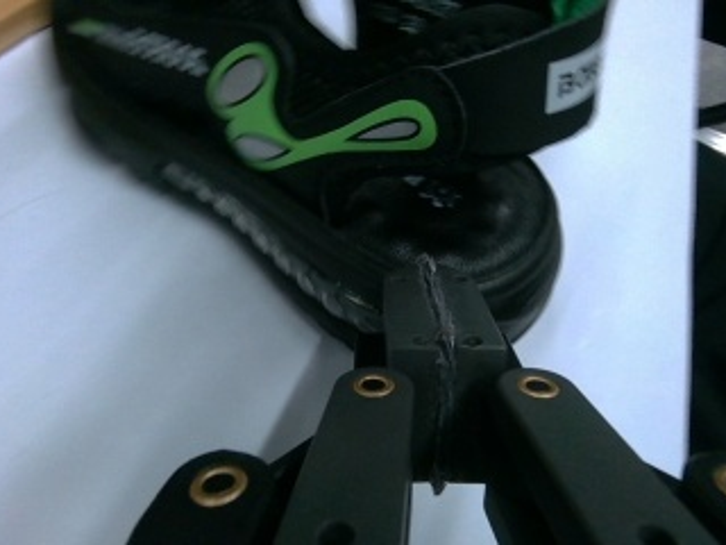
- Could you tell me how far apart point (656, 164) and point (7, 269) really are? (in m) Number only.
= 0.226
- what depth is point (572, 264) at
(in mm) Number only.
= 161
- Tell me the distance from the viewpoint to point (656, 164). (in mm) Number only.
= 192
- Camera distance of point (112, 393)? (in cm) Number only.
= 12.4
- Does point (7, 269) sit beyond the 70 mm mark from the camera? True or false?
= True
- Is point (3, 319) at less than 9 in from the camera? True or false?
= True
